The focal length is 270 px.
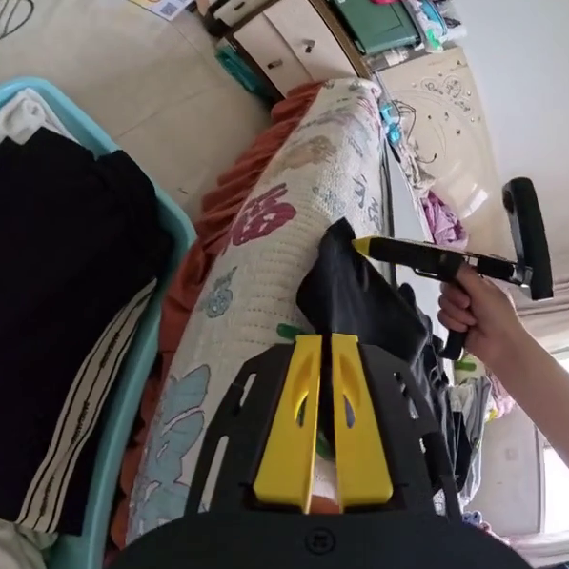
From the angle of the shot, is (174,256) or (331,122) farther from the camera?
(331,122)

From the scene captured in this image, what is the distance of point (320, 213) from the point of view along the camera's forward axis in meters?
0.282

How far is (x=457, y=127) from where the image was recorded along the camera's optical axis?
1298 mm

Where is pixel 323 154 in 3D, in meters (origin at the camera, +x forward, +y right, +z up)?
(0.385, 0.053, 0.198)

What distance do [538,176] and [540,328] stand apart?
1.155m

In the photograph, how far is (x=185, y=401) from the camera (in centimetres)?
15.3

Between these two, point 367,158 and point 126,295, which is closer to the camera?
point 126,295

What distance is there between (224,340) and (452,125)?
1849 mm

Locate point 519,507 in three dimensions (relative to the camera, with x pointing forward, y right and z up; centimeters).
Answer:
(84.0, 146.3, -136.9)

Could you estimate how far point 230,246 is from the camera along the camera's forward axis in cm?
25.3

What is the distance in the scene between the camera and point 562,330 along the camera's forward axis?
4.102ft

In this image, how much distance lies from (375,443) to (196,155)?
90.2 centimetres

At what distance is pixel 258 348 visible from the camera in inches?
6.49

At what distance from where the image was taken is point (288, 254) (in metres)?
0.220

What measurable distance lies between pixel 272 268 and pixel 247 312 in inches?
1.70

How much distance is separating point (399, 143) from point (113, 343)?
1302 mm

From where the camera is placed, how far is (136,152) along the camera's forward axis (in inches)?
24.48

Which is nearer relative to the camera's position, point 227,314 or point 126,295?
point 227,314

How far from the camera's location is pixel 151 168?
648 mm

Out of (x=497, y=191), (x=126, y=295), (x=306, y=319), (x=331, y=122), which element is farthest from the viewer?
(x=497, y=191)

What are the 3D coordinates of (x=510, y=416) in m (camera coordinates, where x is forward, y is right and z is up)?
(1.272, 1.575, -0.882)

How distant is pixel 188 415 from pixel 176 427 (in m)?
0.012

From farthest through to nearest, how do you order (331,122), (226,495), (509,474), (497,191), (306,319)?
(497,191)
(509,474)
(331,122)
(306,319)
(226,495)
